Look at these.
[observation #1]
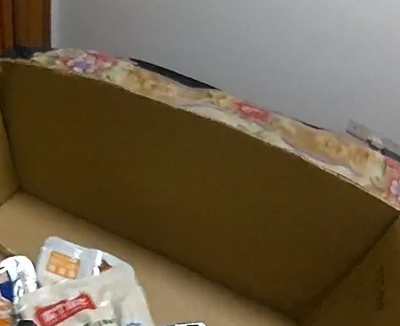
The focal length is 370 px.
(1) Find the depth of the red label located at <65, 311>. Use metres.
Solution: 0.191 m
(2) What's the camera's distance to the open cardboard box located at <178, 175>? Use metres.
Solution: 0.239 m
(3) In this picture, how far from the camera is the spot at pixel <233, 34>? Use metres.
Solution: 1.802 m
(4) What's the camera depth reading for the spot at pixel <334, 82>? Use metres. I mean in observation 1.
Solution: 1.764 m
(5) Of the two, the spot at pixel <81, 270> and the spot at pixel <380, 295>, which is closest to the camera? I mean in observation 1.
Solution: The spot at pixel <380, 295>
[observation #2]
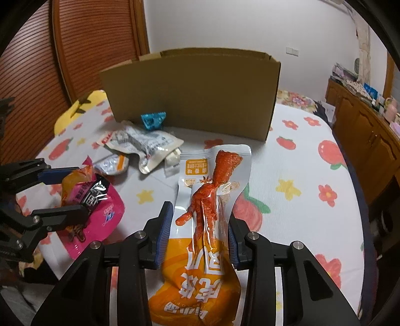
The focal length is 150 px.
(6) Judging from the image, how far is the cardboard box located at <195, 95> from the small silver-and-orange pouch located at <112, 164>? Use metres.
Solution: 0.147 m
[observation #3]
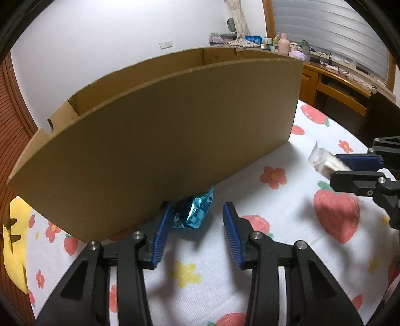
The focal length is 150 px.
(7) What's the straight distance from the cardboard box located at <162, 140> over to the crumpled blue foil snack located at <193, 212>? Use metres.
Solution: 0.056 m
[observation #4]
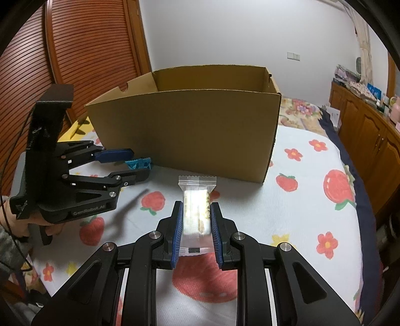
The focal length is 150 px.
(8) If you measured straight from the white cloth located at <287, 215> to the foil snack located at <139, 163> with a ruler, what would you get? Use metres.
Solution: 0.204 m
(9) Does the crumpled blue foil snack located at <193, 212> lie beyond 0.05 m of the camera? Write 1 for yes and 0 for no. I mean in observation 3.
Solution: 1
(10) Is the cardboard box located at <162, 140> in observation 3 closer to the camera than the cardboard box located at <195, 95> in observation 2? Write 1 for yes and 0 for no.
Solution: 1
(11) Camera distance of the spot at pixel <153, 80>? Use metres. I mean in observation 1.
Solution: 1.173 m
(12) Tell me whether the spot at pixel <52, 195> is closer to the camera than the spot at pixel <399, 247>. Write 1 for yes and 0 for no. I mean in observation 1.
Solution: 0
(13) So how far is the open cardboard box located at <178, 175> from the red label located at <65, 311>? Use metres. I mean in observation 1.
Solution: 0.111 m
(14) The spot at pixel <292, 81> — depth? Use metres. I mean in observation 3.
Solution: 0.120 m
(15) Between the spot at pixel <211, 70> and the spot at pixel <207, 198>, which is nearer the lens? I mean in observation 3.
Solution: The spot at pixel <211, 70>
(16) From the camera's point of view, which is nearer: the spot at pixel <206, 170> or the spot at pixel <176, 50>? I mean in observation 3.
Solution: The spot at pixel <206, 170>
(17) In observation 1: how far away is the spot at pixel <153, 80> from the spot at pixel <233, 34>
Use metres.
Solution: 0.813 m
